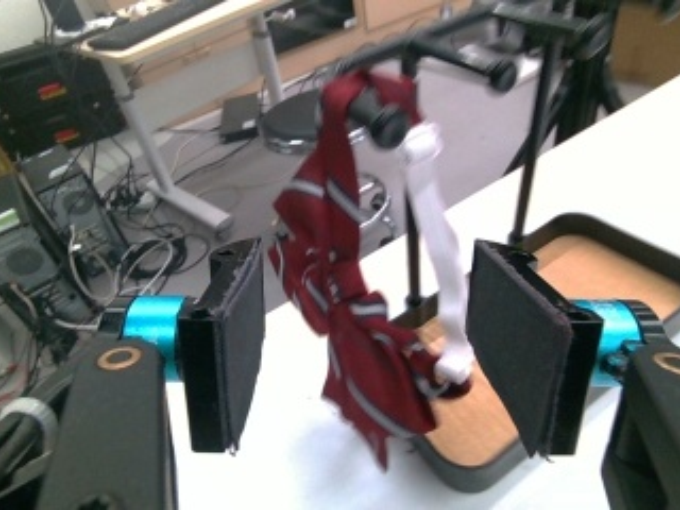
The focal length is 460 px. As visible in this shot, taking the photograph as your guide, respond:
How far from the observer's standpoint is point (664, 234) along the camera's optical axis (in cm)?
34.5

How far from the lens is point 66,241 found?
134.4 centimetres

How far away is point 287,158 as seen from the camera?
6.216ft

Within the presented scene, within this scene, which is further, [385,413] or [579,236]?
[579,236]

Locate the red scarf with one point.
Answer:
[347, 309]

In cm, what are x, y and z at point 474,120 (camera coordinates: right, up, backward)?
(54.6, 54.8, -189.1)

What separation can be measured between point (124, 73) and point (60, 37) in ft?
0.632

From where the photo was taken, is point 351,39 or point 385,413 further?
point 351,39

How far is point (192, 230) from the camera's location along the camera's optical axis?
5.358 feet

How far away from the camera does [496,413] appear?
257mm

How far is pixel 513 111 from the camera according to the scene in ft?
6.228

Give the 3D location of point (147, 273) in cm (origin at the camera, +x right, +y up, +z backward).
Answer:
(-62.9, -5.9, -148.3)

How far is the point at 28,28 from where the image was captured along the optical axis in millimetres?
2249

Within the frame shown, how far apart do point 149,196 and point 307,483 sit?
171.3cm

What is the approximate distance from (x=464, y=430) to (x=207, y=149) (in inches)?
80.37

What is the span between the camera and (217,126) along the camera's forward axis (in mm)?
2244

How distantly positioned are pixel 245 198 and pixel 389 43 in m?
1.595

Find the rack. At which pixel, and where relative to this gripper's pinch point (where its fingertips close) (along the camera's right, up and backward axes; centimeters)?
[504,77], offset (4.9, 6.6, -3.9)

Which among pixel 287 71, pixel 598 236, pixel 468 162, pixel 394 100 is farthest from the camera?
pixel 287 71
